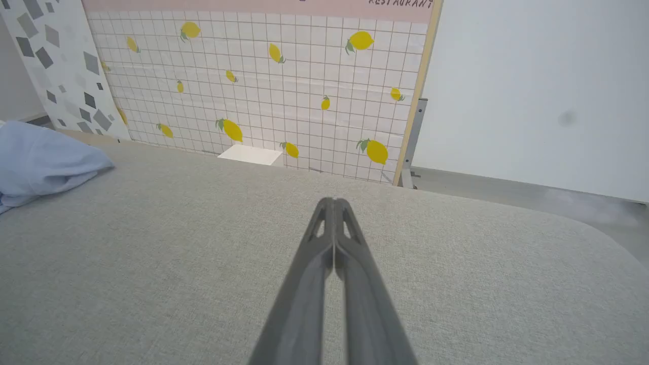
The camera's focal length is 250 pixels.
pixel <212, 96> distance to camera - 95 cm
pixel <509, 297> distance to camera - 26 cm
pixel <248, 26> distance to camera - 79 cm
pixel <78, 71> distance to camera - 102 cm
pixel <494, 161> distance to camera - 100 cm
